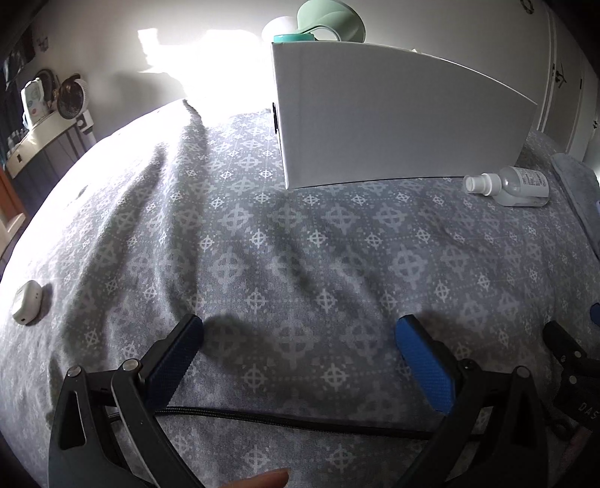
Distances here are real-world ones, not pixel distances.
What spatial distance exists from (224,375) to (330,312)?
0.064 metres

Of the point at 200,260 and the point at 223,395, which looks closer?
the point at 223,395

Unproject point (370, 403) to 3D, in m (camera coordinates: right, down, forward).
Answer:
(0.034, 0.073, 0.086)

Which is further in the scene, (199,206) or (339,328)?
(199,206)

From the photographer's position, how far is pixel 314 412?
0.086m

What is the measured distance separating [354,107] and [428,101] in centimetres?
5.8

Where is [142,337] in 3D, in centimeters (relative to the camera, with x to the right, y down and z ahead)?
(-9.5, 5.5, 11.0)

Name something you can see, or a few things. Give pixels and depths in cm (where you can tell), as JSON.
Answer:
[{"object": "small white case", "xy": [26, 301]}, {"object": "fan", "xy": [70, 98]}, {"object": "white box", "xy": [394, 116], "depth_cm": 13.1}, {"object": "black cable", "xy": [300, 423]}]

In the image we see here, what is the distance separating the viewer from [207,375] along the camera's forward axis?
0.098 metres

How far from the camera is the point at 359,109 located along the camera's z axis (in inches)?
4.98

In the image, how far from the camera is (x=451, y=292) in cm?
11.5

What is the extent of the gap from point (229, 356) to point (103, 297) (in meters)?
0.114

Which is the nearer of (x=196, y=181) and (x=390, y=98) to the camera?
(x=390, y=98)

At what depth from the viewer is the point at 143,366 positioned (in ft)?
0.201

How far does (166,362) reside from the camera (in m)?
0.069

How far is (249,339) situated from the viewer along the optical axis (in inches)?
4.28

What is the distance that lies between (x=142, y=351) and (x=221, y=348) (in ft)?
0.177

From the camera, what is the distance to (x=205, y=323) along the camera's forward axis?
11.4 centimetres
